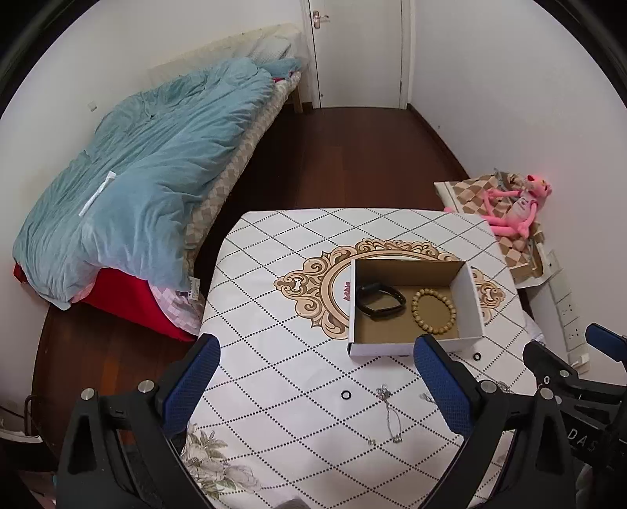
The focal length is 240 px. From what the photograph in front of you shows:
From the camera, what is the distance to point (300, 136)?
1633 mm

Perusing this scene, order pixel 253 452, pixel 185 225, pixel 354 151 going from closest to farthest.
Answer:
pixel 253 452 < pixel 185 225 < pixel 354 151

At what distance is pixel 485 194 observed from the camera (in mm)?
746

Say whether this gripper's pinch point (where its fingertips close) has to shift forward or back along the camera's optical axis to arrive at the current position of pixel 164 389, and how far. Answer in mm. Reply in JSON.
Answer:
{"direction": "back", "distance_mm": 66}

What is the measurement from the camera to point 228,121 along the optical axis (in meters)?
0.640

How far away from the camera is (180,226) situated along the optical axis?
429 mm

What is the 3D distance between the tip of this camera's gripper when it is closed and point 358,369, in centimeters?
21.6

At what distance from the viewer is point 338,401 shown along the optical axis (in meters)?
0.284

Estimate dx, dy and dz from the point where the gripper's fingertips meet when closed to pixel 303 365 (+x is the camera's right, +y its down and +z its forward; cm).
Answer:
(-1.6, 10.5, 18.7)

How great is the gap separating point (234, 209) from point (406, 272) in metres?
1.069

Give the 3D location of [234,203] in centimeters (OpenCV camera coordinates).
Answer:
(-43.9, -34.0, 122.8)

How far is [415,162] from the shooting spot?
1340 millimetres

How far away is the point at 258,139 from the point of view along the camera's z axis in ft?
2.701

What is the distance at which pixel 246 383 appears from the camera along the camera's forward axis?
30.6 cm

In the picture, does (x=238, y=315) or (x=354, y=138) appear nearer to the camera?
(x=238, y=315)

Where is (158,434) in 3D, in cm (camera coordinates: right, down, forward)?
(-4.4, 4.7, 4.4)

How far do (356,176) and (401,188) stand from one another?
0.260m

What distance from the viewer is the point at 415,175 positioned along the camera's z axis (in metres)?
1.256

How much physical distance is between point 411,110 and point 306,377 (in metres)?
2.429

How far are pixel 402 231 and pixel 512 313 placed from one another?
0.876ft

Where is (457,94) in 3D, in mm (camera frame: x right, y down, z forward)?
(858, -1031, 981)

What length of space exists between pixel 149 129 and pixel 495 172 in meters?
1.658

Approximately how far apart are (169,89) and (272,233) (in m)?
1.743

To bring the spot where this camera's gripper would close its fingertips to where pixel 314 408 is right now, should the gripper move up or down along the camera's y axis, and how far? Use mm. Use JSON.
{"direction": "down", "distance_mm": 156}

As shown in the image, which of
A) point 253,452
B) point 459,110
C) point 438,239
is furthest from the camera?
point 459,110

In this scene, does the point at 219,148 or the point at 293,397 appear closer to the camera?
the point at 293,397

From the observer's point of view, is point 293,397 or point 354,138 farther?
point 354,138
